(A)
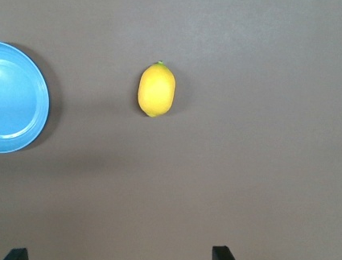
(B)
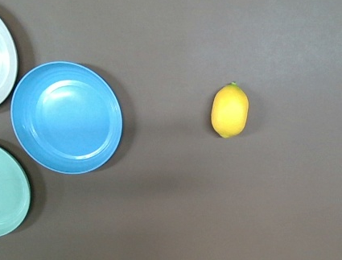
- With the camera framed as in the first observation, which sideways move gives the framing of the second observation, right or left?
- left
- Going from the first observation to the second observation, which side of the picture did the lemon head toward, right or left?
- right
